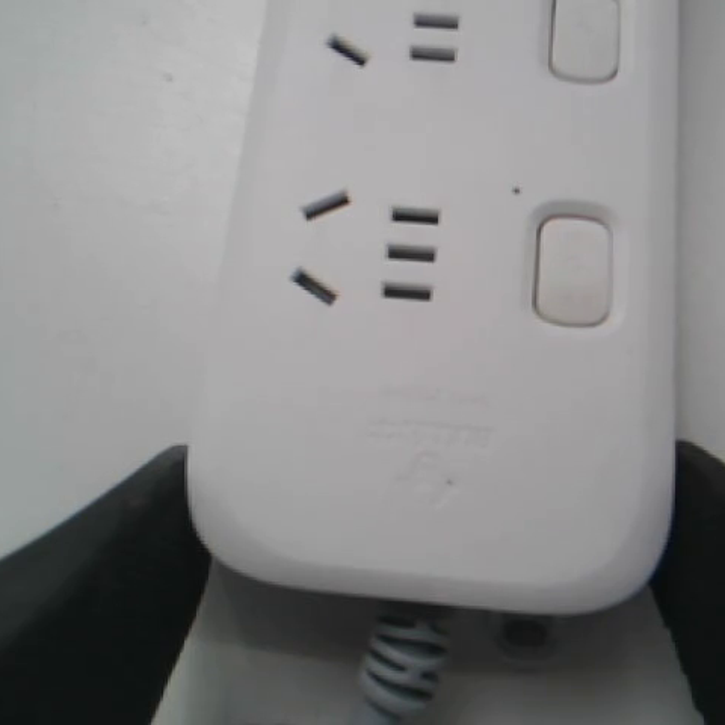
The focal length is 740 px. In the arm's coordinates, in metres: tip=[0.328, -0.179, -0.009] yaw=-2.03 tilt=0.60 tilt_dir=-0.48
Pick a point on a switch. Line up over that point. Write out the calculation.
Switch: pixel (571, 295)
Going straight down, the gripper lands at: (433, 527)
Gap right in the picture ≈ 0.021 m
Gap up in the picture ≈ 0.035 m
Picture right, in the arm's axes = (cos(yaw), sin(yaw)) = (cos(-2.03), sin(-2.03)) = (-0.443, -0.896)
Picture up, in the arm's axes = (-sin(yaw), cos(yaw)) = (0.896, -0.443)
Move = gap right × picture right + gap up × picture up = 0.021 × (-0.443, -0.896) + 0.035 × (0.896, -0.443) = (0.022, -0.034) m
Goal = tip + move = (0.328, -0.179) + (0.022, -0.034) = (0.350, -0.213) m
Distance to move = √(0.022² + (-0.034)²) = 0.040 m
Lined up before moving (within 0.02 m)? 0.040 ≥ 0.02, so no
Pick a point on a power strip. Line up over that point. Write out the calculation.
Power strip: pixel (437, 416)
Going straight down, the gripper lands at: (433, 527)
Gap right in the picture ≈ 0.000 m
Gap up in the picture ≈ 0.017 m
Picture right, in the arm's axes = (cos(yaw), sin(yaw)) = (cos(-2.03), sin(-2.03)) = (-0.443, -0.896)
Picture up, in the arm's axes = (-sin(yaw), cos(yaw)) = (0.896, -0.443)
Move = gap right × picture right + gap up × picture up = 0.000 × (-0.443, -0.896) + 0.017 × (0.896, -0.443) = (0.015, -0.008) m
Goal = tip + move = (0.328, -0.179) + (0.015, -0.008) = (0.343, -0.187) m
Distance to move = √(0.015² + (-0.008)²) = 0.017 m
Lined up before moving (within 0.02 m)? 0.017 < 0.02, so yes
